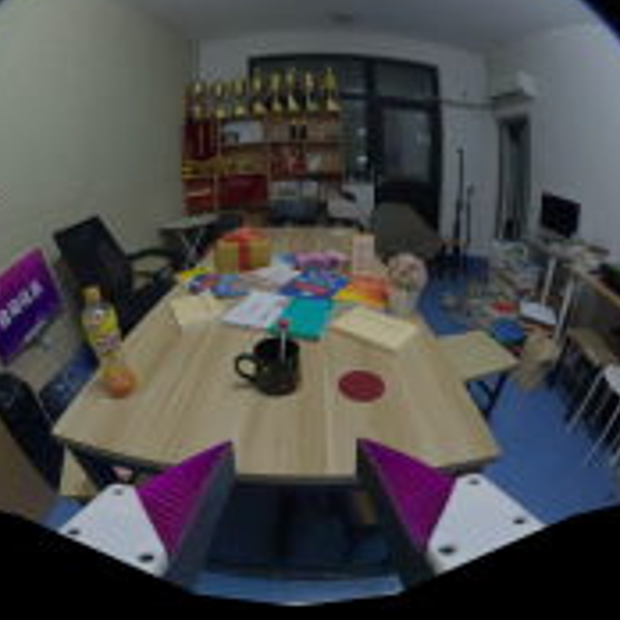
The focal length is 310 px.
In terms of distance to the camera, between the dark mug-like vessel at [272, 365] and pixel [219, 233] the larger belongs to pixel [219, 233].
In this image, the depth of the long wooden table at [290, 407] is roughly 21.3 inches.
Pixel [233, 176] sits 126.6 inches from the camera.
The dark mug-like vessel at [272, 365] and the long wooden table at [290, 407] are 3.3 inches apart.
